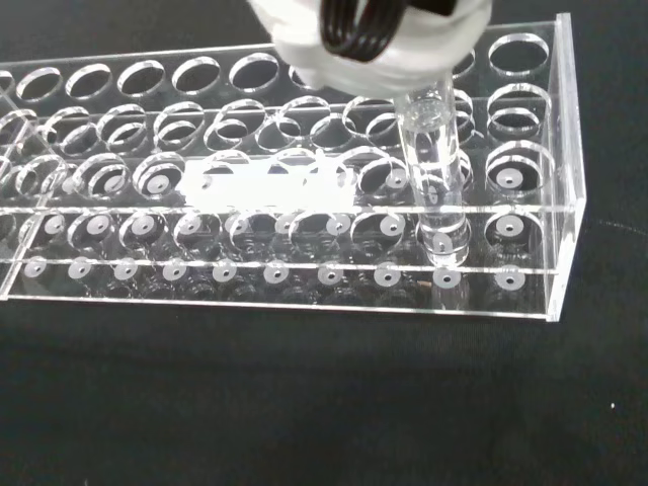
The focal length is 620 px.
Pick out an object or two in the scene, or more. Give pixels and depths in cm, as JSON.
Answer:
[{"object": "rack", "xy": [303, 253], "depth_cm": 25.1}, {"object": "test tube", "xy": [435, 172], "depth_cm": 19.3}]

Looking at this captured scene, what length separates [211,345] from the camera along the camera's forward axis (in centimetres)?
25.2

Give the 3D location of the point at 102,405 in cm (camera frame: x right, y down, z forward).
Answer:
(-8.9, 6.4, 24.7)

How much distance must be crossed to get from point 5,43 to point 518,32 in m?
0.339

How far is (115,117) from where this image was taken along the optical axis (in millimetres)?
248

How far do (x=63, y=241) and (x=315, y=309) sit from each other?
4.57 inches

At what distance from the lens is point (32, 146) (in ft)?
0.863

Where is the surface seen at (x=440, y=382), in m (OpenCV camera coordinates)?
(0.041, 0.050, 0.225)

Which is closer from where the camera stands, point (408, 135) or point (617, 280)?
point (408, 135)

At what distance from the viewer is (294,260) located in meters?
0.252

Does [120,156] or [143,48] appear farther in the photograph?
[143,48]

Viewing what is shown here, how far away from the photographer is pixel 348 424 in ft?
0.732

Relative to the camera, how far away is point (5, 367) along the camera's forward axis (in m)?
0.266

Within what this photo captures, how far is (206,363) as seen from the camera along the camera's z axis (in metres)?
0.248

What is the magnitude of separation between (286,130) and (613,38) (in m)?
0.171

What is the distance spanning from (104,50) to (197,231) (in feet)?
0.597

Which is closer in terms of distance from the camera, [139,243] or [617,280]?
[617,280]

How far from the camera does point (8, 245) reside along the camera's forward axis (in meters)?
0.273
